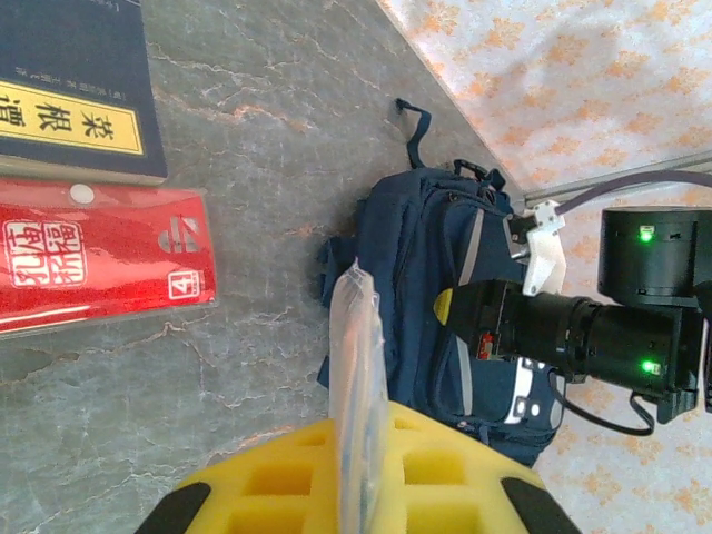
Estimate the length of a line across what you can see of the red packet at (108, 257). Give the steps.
Physical size ≈ 7.9 cm
Edges: (108, 185), (108, 317)
Size in the image = 317 − 185 = 132 px
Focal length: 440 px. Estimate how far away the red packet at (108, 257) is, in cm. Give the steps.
Distance = focal length × physical size ÷ size in the image = 440 × 7.9 ÷ 132 = 26.3 cm
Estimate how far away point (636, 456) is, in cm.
68.7
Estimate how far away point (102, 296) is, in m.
0.251
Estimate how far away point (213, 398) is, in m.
0.305
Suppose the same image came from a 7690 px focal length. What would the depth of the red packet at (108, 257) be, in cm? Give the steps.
Distance = focal length × physical size ÷ size in the image = 7690 × 7.9 ÷ 132 = 460.2 cm
